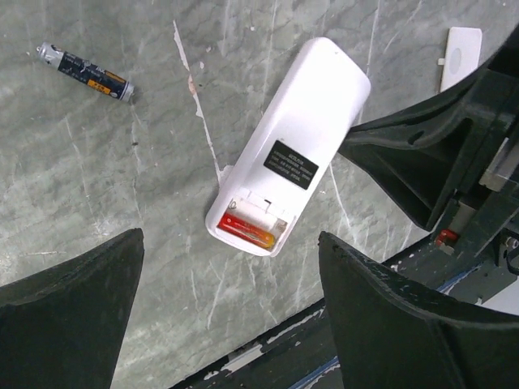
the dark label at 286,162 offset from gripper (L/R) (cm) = 3.1 right
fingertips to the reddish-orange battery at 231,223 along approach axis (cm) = 4.0
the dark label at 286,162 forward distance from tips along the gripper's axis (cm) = 6.8
